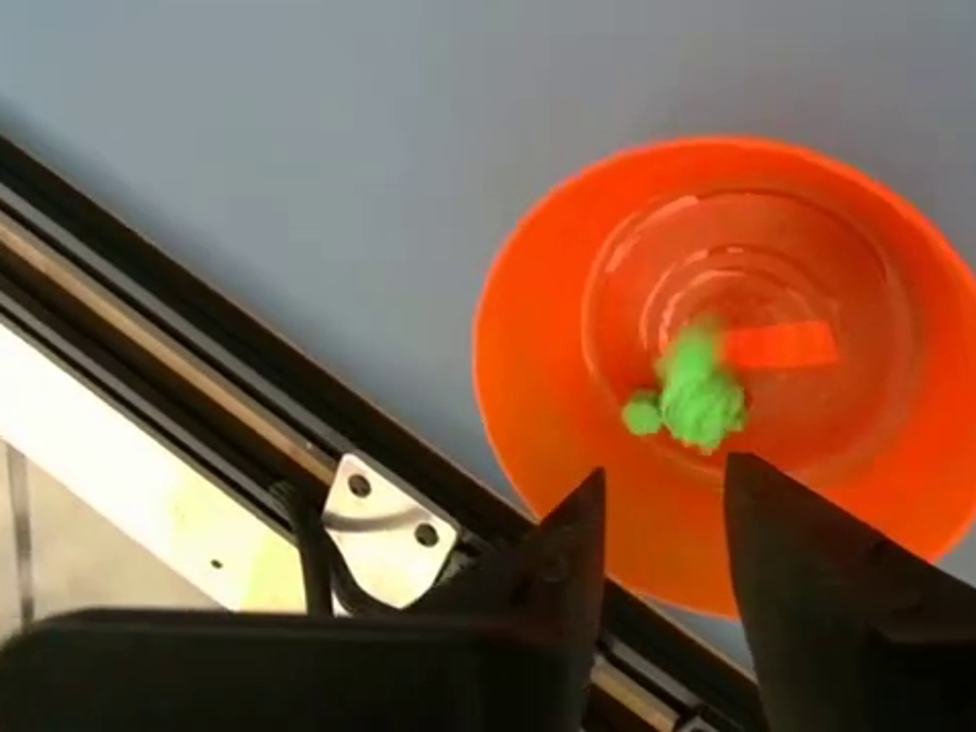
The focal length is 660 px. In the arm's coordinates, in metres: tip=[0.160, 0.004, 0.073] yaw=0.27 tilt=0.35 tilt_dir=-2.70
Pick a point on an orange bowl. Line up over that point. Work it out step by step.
Orange bowl: at (950, 387)
Spot straight below the gripper: (728, 329)
Error right in the picture ~ 0.054 m
Error up in the picture ~ -0.001 m
Picture right, in the arm's axes = (cos(yaw), sin(yaw)) = (cos(0.27), sin(0.27)) = (0.964, 0.267)
Picture up, in the arm's axes = (-sin(yaw), cos(yaw)) = (-0.267, 0.964)
Move = error right * picture right + error up * picture up = 0.054 * (0.964, 0.267) + (-0.001) * (-0.267, 0.964) = (0.052, 0.013) m
Target = tip + move = (0.160, 0.004) + (0.052, 0.013) = (0.212, 0.017) m
Length of the move = sqrt(0.052**2 + 0.013**2) = 0.054 m
Lined up to begin with (within 0.02 m)? 0.054 >= 0.02, so no
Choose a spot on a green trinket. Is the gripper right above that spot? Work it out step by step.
Green trinket: at (690, 397)
Spot straight below the gripper: (728, 329)
Error right in the picture ~ -0.008 m
Error up in the picture ~ -0.018 m
Picture right, in the arm's axes = (cos(yaw), sin(yaw)) = (cos(0.27), sin(0.27)) = (0.964, 0.267)
Picture up, in the arm's axes = (-sin(yaw), cos(yaw)) = (-0.267, 0.964)
Move = error right * picture right + error up * picture up = -0.008 * (0.964, 0.267) + (-0.018) * (-0.267, 0.964) = (-0.003, -0.019) m
Target = tip + move = (0.160, 0.004) + (-0.003, -0.019) = (0.157, -0.015) m
Length of the move = sqrt((-0.003)**2 + (-0.019)**2) = 0.019 m
Lined up (within 0.02 m)? 0.019 < 0.02, so yes
